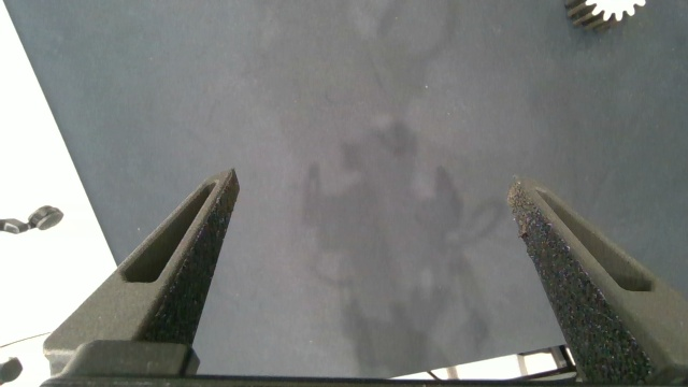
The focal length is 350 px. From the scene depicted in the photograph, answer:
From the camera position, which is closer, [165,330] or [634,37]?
[165,330]

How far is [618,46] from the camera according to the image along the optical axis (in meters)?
0.262

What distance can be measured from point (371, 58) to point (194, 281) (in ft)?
0.780

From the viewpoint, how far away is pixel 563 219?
3.99 inches

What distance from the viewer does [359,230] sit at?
30.5 centimetres

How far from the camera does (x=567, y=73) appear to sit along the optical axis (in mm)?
268

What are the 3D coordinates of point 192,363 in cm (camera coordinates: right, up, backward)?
(-2.9, -3.2, -6.5)

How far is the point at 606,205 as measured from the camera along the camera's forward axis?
0.929 feet

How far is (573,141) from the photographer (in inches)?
10.89

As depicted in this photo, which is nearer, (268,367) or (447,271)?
(447,271)

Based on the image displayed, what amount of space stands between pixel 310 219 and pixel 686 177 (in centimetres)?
30.4

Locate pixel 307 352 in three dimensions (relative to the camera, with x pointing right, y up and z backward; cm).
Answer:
(-3.4, -15.1, -33.0)

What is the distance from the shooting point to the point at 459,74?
0.275 m

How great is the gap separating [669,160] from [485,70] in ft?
0.531

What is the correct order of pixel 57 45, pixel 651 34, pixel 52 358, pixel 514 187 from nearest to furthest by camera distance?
pixel 52 358 → pixel 514 187 → pixel 651 34 → pixel 57 45

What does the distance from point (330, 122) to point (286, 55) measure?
6.4cm

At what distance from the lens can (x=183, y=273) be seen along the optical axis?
8.1cm

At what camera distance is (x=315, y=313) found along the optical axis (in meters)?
0.322

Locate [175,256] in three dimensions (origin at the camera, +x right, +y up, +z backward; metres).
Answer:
(-0.040, -0.015, -0.083)

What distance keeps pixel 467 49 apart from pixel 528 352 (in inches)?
10.56

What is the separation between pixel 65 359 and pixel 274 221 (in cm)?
24.7

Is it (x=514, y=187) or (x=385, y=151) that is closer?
(x=514, y=187)

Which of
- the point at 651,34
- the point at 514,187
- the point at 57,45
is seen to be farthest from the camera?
the point at 57,45
